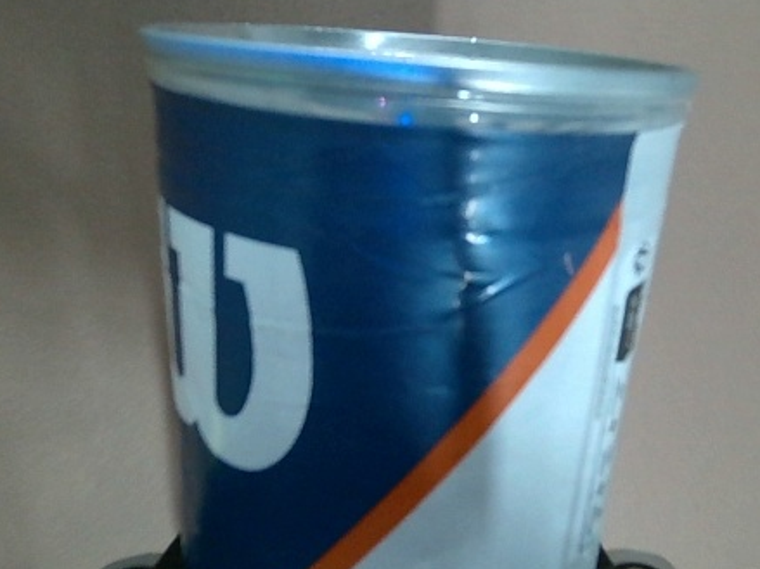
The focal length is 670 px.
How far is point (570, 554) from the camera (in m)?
0.10
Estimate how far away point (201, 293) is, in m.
0.09
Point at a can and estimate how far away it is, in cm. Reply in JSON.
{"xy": [397, 345], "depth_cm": 8.4}
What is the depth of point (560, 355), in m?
0.09
